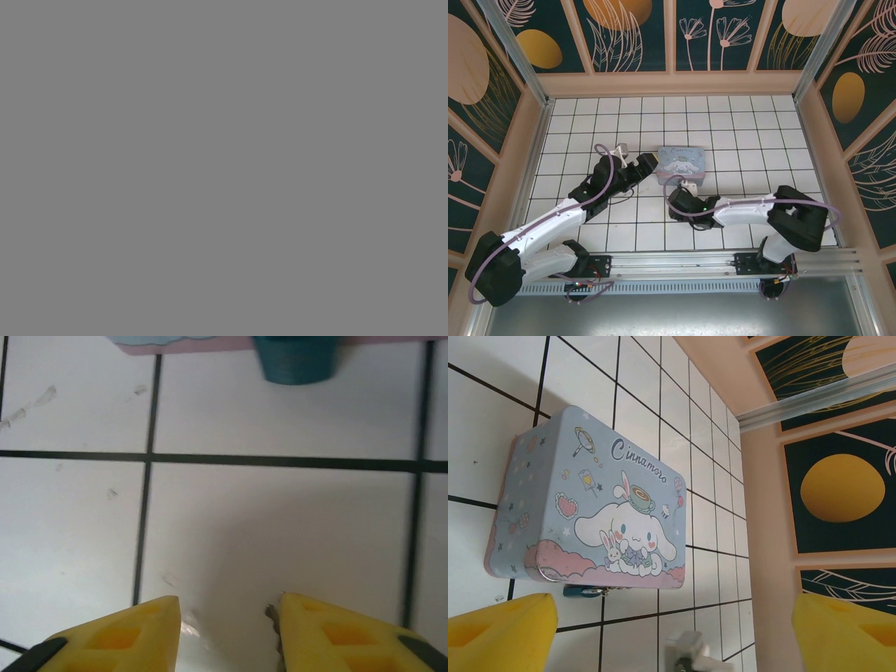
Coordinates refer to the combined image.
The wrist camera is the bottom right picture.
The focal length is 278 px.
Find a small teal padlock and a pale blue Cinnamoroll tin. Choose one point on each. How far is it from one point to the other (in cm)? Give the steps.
Small teal padlock: at (583, 592), depth ≈ 24.5 cm
Pale blue Cinnamoroll tin: at (588, 497), depth ≈ 20.5 cm
Gap in the image plane ≈ 8.5 cm
Depth gap = 24.5 - 20.5 = 4.0 cm
Total distance = sqrt(gap in the image plane^2 + depth gap^2) = sqrt(8.5^2 + 4.0^2) = 9.4 cm
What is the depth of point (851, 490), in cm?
67.0
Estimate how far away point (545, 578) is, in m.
0.169
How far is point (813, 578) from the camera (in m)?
0.671
